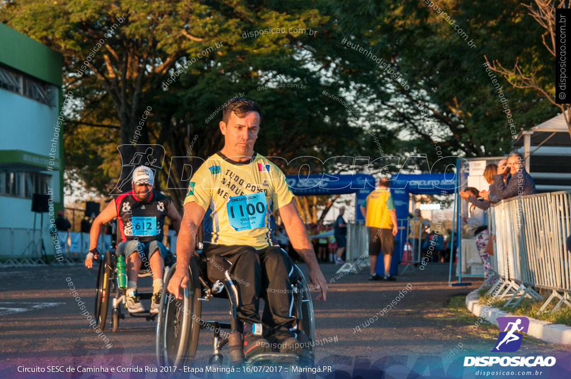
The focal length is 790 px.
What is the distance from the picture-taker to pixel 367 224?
50.1ft

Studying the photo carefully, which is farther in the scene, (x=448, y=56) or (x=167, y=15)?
(x=167, y=15)

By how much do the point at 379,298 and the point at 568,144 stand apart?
4.58 metres

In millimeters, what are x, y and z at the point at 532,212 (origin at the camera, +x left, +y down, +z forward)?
(-2673, 245, 8578)

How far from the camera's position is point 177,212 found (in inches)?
323

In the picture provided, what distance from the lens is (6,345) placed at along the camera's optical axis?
6.56m

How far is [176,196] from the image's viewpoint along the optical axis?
110 ft

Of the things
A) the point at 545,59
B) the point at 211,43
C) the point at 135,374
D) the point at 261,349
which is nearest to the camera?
the point at 261,349

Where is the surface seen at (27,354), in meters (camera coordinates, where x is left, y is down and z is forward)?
(1.98, 1.27, 6.08)

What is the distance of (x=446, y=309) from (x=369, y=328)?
90.1 inches

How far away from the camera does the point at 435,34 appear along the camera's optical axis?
16.7 metres

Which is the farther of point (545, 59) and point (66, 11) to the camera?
point (66, 11)

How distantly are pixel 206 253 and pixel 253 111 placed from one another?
2.98 feet

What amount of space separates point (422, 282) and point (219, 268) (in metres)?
11.3

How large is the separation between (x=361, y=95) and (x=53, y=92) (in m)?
13.0

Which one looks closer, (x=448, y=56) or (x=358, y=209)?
(x=448, y=56)

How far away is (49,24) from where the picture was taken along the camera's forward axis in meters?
27.9

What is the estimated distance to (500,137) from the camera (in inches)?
1073

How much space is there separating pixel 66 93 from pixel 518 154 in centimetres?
2715

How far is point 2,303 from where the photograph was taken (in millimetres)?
10844

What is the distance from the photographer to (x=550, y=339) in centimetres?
691

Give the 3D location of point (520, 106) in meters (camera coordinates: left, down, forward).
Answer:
(-7.71, -2.72, 25.98)

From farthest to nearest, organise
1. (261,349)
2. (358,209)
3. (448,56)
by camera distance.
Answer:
(358,209) → (448,56) → (261,349)
